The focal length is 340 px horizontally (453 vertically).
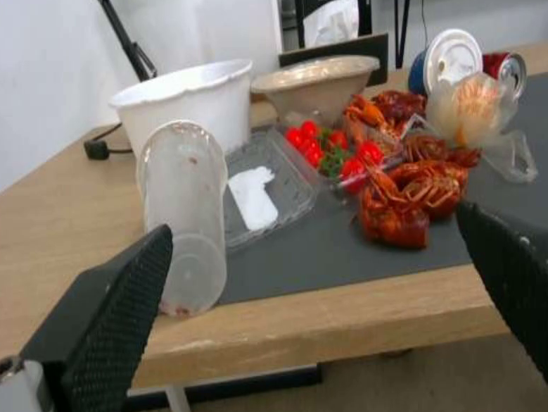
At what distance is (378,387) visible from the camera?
42.63 inches

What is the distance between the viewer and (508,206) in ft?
0.959

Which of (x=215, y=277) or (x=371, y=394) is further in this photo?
(x=371, y=394)

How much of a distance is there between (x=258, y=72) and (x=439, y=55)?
411mm

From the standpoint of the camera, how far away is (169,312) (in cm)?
25.7

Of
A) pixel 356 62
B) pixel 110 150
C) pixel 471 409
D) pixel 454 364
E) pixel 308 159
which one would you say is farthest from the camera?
pixel 454 364

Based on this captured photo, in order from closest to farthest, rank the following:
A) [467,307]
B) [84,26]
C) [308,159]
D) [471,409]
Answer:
[467,307], [308,159], [84,26], [471,409]

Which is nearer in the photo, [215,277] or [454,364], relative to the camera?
[215,277]

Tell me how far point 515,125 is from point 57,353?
0.506 metres

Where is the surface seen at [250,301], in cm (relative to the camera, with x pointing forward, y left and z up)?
(26.6, 1.8, -5.5)

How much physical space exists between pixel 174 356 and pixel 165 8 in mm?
697

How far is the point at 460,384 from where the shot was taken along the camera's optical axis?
40.87 inches

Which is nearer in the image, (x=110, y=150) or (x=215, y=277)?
(x=215, y=277)

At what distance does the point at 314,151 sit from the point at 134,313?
1.081 feet

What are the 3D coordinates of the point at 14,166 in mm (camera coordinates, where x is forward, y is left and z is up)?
(900, 674, 77)

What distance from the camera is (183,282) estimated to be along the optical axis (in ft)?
0.820

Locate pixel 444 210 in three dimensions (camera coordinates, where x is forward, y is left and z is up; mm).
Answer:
(288, -146, -3)

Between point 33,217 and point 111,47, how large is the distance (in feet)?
1.421

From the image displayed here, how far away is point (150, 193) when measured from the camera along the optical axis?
28.3 cm

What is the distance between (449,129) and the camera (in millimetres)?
395

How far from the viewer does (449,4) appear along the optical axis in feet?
8.700

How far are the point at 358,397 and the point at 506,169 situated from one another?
884mm

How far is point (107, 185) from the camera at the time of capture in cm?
53.5
